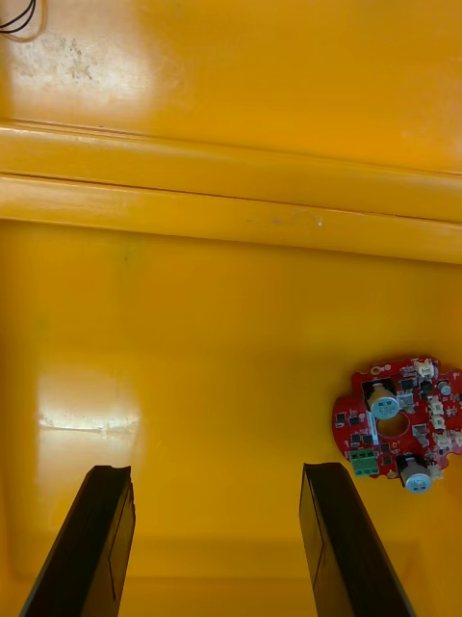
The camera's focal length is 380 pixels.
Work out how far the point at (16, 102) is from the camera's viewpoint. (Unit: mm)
175 millimeters
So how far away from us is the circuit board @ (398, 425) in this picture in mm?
239 millimeters
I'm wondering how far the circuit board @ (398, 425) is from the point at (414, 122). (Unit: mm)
177 millimeters
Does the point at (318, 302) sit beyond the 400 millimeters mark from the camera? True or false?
false
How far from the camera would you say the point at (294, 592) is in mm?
289 millimeters
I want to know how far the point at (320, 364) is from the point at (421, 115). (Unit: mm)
144 millimeters
